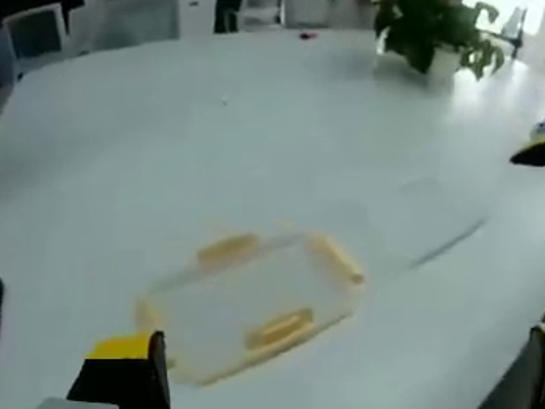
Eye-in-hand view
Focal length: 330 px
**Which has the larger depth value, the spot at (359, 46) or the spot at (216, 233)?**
spot at (359, 46)

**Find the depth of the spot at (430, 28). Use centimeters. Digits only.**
65.7

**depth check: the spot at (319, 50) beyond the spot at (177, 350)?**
Yes

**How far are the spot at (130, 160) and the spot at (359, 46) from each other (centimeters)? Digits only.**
93.1

